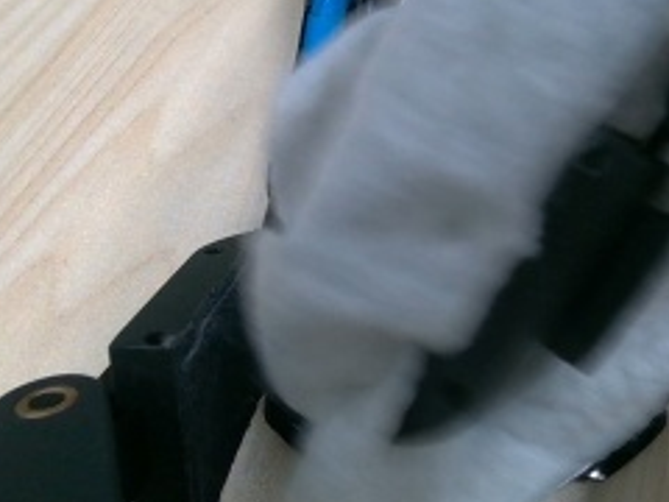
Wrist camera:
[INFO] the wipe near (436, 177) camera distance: 5.0 centimetres
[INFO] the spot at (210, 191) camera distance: 13.2 centimetres
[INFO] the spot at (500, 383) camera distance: 6.3 centimetres
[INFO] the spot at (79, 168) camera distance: 13.9 centimetres
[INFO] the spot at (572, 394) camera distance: 6.7 centimetres
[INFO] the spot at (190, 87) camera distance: 14.5 centimetres
